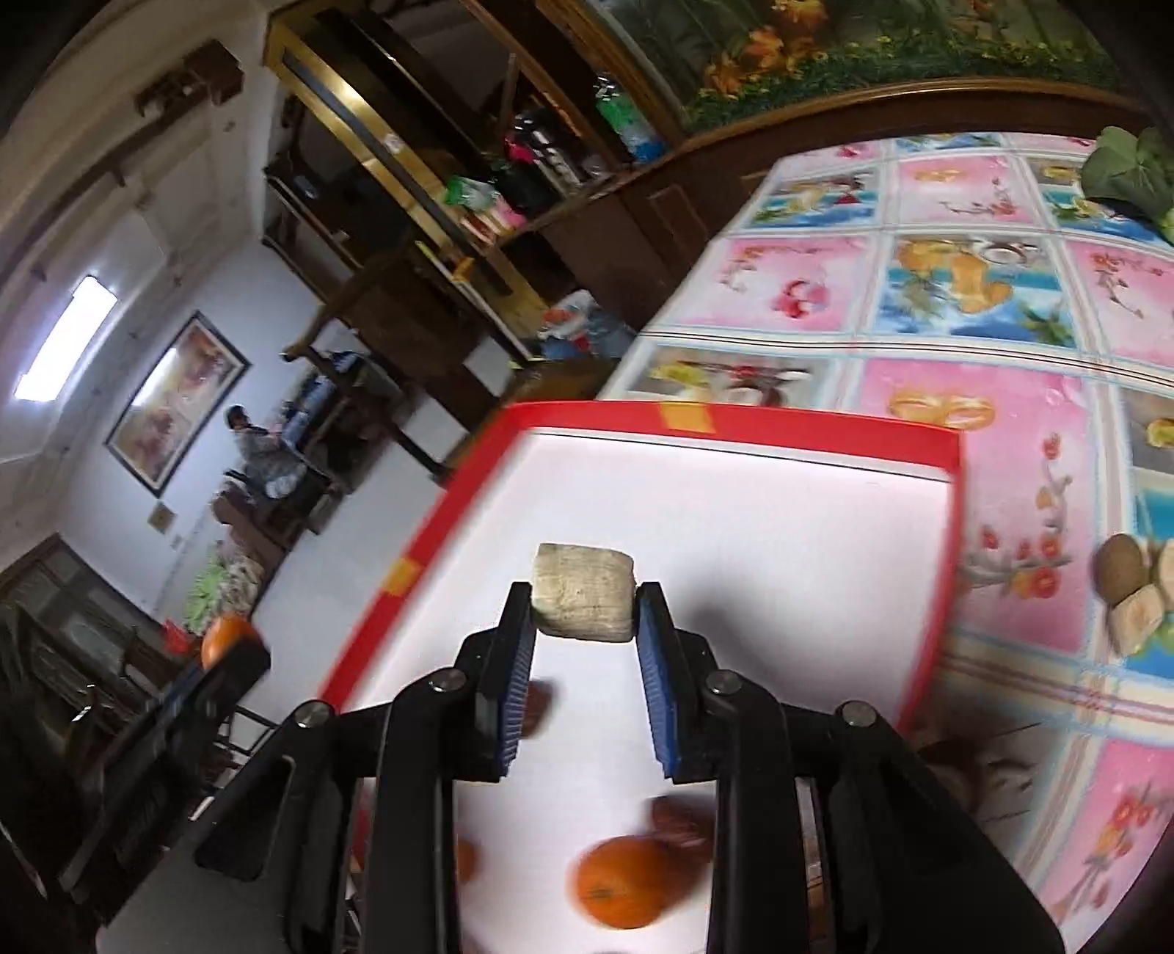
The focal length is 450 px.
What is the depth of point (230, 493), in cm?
324.4
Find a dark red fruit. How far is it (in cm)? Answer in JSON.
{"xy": [679, 823], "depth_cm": 10.3}
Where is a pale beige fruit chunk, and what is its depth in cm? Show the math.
Pixel: (584, 591)
Opposite edges: (531, 589), (634, 597)
Size in pixels = sqrt((634 - 531)^2 + (597 - 589)^2) = 103 px
Actual size ≈ 2.6 cm
Depth = focal length * actual size / size in pixels = 450 * 2.6 / 103 = 11.4 cm
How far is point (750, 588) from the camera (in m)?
0.154
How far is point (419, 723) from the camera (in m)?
0.065
